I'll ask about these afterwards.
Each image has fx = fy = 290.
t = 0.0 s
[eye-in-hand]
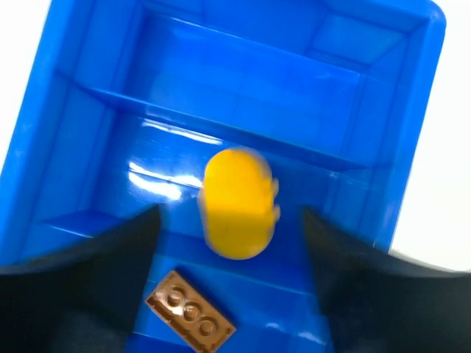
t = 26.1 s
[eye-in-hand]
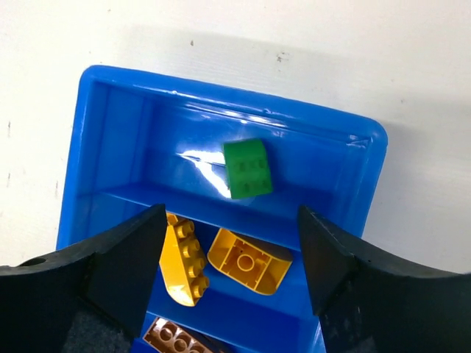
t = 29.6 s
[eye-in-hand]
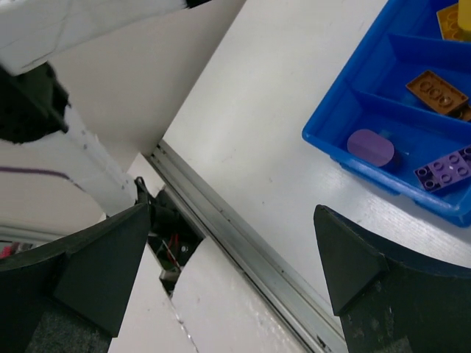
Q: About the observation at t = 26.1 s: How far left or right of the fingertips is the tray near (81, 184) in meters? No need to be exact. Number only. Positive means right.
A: -0.11
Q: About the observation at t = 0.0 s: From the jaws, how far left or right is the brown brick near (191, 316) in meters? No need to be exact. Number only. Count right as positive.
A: -0.03
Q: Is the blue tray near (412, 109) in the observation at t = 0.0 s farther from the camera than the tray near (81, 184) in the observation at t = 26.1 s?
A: no
